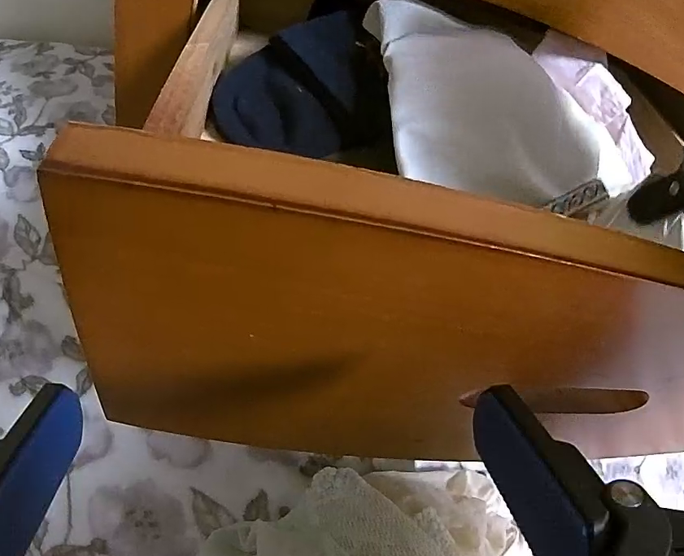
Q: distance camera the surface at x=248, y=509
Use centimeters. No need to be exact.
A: About 30 centimeters
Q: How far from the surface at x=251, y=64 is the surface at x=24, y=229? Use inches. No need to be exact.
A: About 11 inches
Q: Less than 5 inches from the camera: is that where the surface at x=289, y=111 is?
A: No
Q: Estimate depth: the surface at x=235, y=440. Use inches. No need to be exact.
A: About 8 inches
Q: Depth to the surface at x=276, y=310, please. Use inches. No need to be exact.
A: About 5 inches
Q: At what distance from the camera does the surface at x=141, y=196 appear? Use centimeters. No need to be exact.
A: About 10 centimeters
